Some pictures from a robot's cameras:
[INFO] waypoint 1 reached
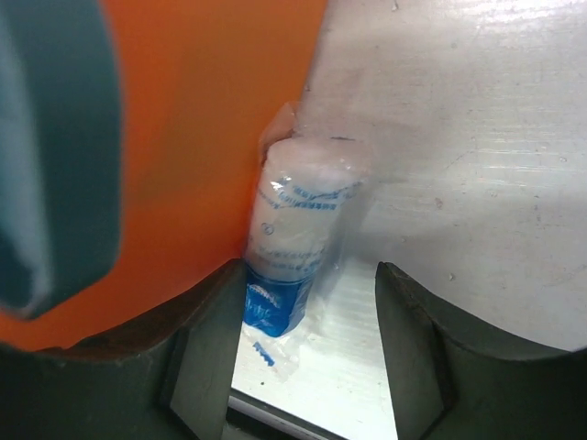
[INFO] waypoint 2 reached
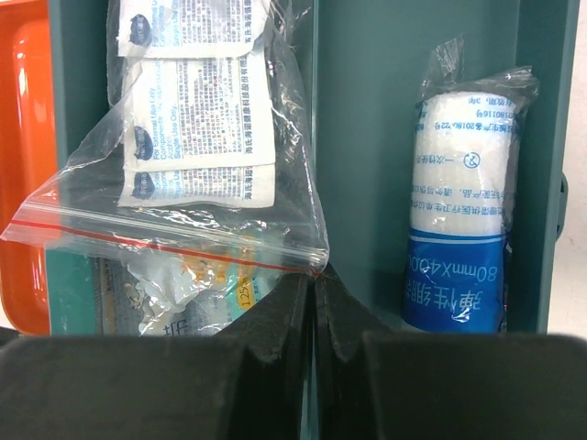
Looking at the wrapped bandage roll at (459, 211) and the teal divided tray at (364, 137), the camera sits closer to the wrapped bandage roll.
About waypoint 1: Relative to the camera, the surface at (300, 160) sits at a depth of 122 mm.
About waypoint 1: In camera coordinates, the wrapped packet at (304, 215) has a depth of 128 mm.
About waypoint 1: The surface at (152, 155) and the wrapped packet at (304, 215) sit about 52 mm from each other.
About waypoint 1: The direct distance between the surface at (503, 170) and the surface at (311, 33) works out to 73 mm.
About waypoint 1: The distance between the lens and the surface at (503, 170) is 114 mm.
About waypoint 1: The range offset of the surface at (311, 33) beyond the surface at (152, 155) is 31 mm.
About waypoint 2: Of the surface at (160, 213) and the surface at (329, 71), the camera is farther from the surface at (329, 71).
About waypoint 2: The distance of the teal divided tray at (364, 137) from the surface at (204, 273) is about 81 mm.
